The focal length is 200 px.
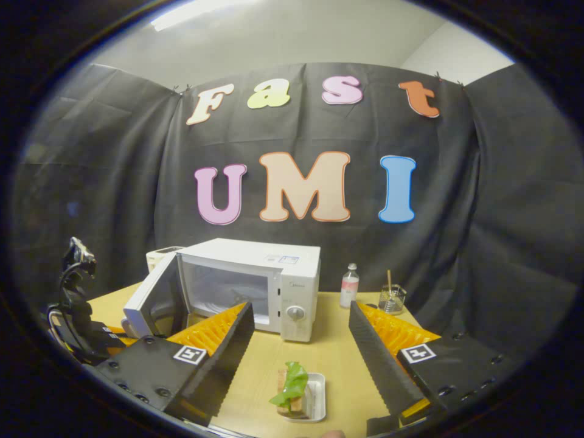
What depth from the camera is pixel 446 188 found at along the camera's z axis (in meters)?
0.612

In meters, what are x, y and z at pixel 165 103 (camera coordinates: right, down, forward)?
(-0.852, -0.864, 0.841)

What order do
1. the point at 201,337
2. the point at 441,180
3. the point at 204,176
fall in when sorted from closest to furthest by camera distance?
the point at 201,337
the point at 441,180
the point at 204,176

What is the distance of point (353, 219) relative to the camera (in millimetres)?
723

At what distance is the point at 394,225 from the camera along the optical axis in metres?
0.695

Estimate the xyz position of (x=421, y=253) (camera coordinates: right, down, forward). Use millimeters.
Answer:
(548, 167, 676)

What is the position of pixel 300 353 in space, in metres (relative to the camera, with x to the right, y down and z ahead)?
(0.014, 0.390, 0.382)

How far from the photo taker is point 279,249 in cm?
61.9

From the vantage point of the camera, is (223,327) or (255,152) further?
(255,152)

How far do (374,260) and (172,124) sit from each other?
1373 millimetres

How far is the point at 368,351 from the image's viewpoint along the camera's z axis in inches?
3.24

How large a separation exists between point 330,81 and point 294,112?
0.288 metres

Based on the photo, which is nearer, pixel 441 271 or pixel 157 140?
pixel 441 271

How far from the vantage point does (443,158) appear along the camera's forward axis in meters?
0.611

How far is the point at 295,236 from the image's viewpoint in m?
0.770

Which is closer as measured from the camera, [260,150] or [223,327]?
[223,327]

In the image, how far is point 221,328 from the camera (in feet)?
0.318

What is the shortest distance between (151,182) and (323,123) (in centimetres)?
96.5

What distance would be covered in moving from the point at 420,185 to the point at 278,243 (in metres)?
0.651

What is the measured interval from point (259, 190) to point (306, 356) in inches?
27.31

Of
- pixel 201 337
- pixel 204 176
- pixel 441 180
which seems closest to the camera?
pixel 201 337

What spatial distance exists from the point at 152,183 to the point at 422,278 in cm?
148.6

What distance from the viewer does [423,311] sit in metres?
0.676
